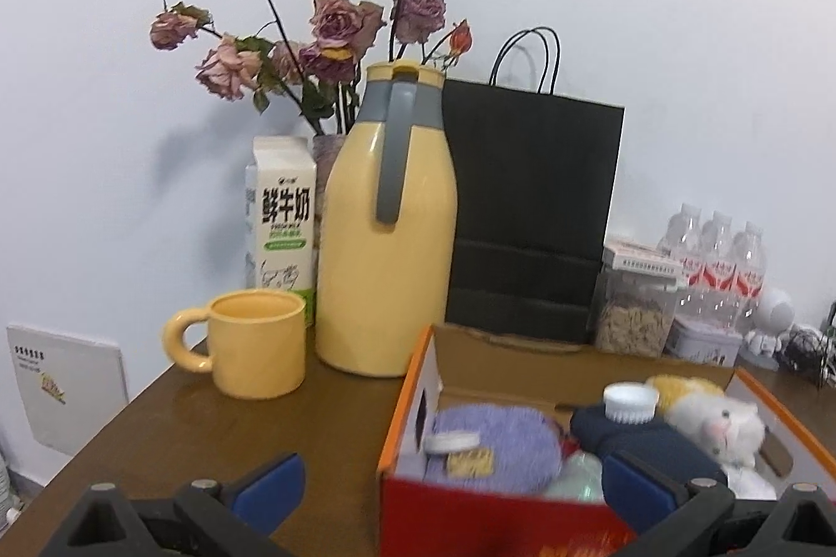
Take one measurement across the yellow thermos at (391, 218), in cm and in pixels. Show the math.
True span ≈ 13.1 cm
Edges: (323, 211), (455, 225)
Apparent span = √((455 − 323)² + (225 − 211)²) = 133 px
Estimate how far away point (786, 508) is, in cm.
7.3
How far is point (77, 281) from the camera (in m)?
0.70
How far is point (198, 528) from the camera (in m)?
0.07
